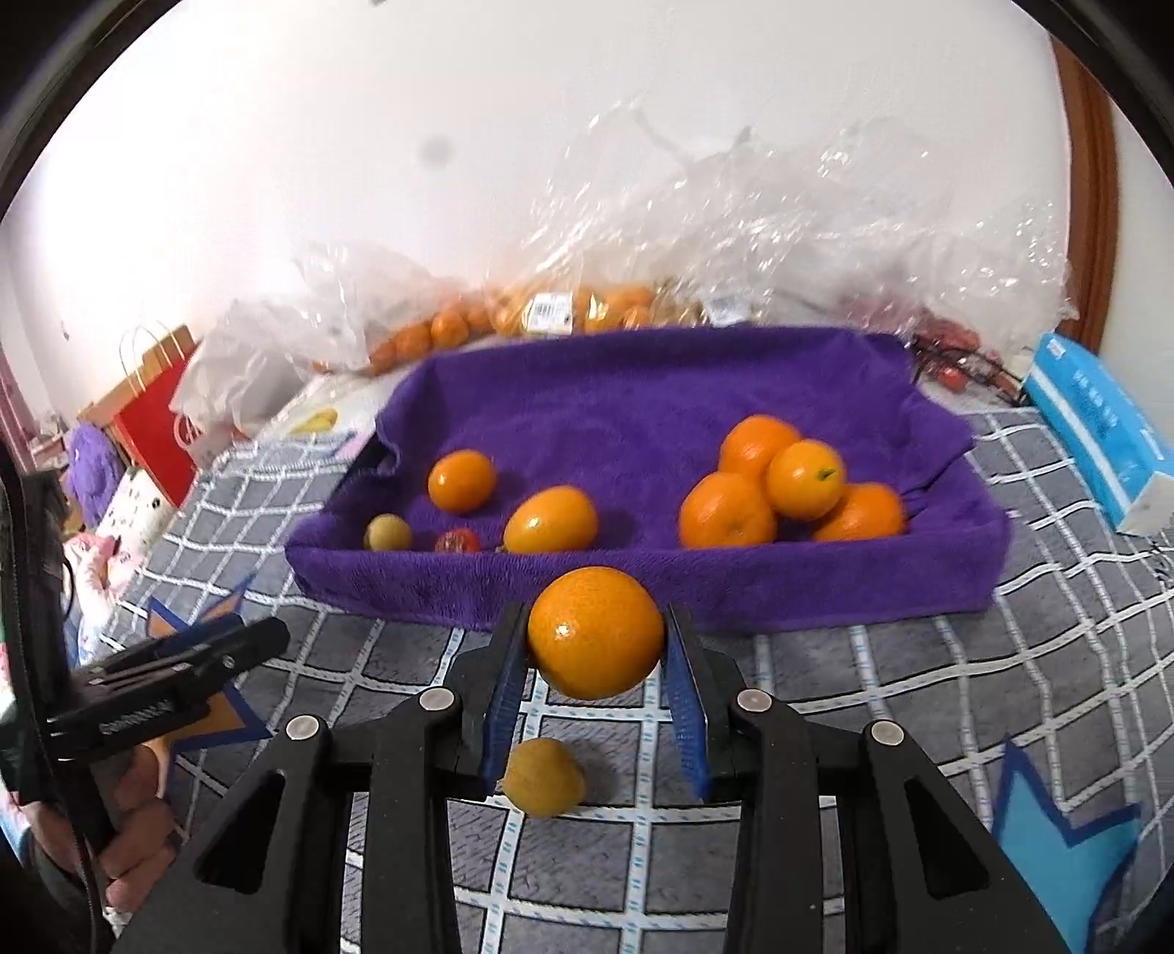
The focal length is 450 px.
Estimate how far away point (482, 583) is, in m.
0.169
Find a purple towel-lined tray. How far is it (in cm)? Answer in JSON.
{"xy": [629, 415], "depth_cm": 28.2}
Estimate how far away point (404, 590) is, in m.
0.178
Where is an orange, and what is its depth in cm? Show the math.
Position in the image: (596, 627)
Edge pixels: (534, 659), (656, 606)
Size in pixels = sqrt((656 - 534)^2 + (659 - 606)^2) = 133 px
Physical size ≈ 3.2 cm
Depth = focal length * physical size / size in pixels = 450 * 3.2 / 133 = 10.8 cm
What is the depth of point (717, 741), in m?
0.070
